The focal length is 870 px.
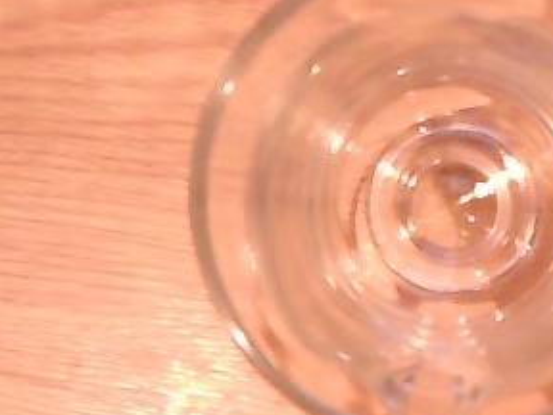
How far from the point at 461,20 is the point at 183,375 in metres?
0.117

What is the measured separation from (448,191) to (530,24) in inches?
1.83

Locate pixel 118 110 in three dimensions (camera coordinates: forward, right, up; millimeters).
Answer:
(239, -40, 25)

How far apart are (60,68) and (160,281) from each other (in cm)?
6.1

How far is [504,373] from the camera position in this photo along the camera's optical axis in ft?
0.704

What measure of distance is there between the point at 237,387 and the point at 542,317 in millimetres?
82

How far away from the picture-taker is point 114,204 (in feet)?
0.782

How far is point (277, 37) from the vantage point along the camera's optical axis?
0.758 feet

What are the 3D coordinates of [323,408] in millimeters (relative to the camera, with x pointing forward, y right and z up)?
(225, 12, -52)

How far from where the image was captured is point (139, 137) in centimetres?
23.8

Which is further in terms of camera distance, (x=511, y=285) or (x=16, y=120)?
(x=16, y=120)

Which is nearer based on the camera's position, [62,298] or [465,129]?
[465,129]

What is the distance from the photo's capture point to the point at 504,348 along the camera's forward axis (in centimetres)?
21.5

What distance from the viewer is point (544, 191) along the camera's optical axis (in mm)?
215

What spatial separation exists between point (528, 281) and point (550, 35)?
0.062 metres

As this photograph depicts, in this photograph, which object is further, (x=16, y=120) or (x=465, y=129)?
(x=16, y=120)

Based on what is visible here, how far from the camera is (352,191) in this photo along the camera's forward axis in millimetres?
226

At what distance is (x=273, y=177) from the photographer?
231 millimetres

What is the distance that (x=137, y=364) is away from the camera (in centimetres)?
23.5

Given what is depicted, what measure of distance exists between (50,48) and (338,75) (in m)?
0.075

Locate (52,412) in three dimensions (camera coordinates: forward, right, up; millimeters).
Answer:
(240, -59, -55)
